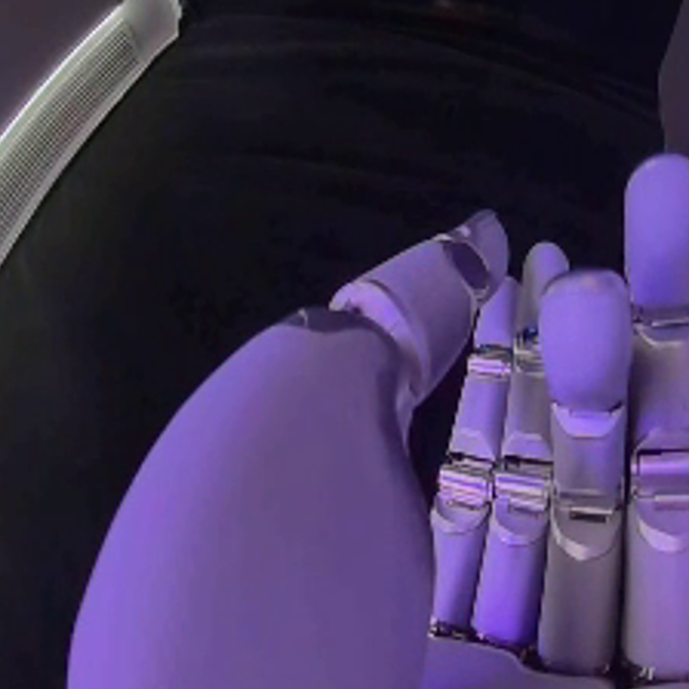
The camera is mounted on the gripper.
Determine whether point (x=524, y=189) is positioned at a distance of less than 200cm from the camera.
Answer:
Yes
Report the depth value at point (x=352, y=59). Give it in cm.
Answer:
107.1cm
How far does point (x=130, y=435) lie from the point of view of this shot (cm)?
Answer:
72.7cm
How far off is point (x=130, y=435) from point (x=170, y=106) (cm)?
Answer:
80.2cm
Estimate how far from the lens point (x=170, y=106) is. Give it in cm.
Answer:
112.6cm
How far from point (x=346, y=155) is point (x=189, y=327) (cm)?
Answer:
44.8cm
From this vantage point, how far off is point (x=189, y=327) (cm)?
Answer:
79.8cm
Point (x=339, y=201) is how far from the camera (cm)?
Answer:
86.5cm
